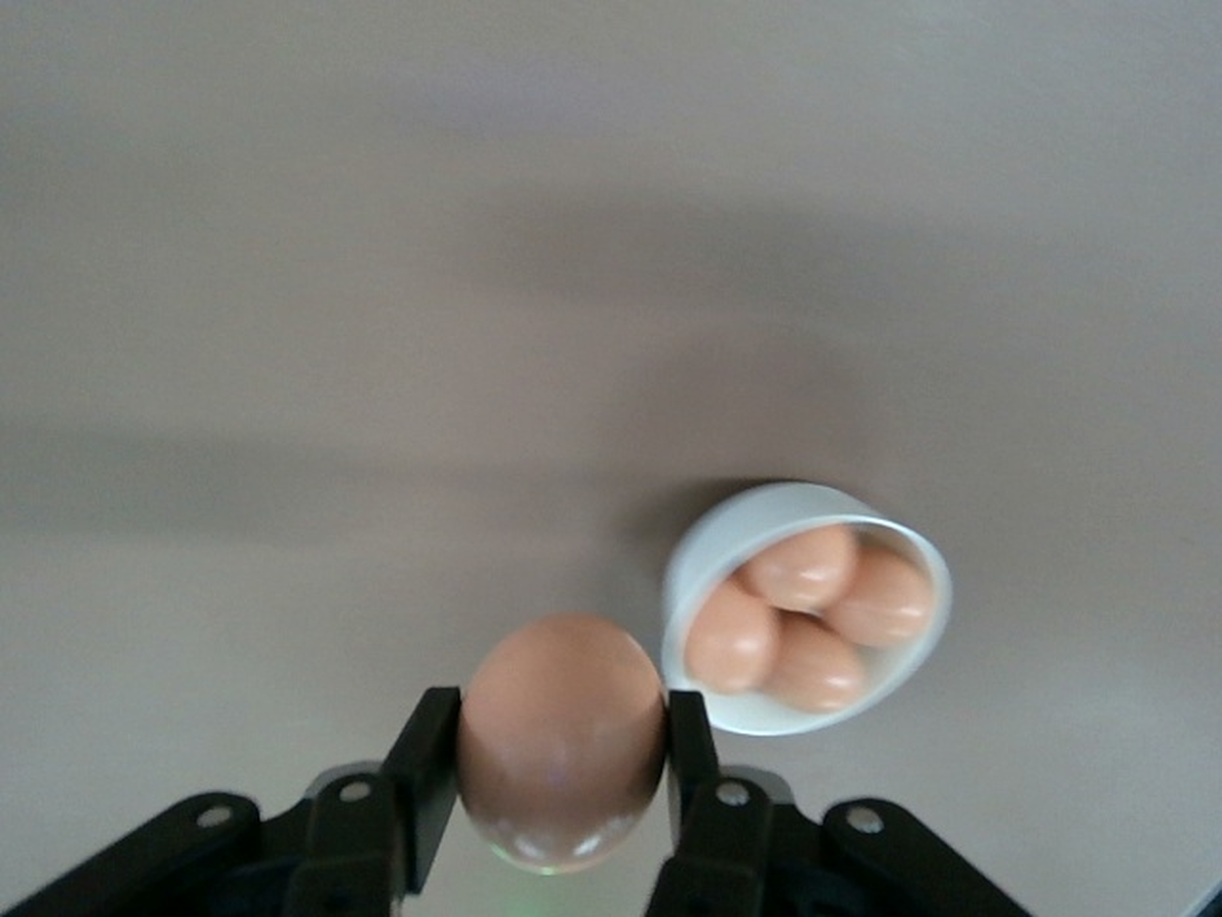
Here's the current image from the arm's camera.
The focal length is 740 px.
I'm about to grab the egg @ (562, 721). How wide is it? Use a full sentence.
The span of the egg @ (562, 721) from edge to edge is 39 millimeters.
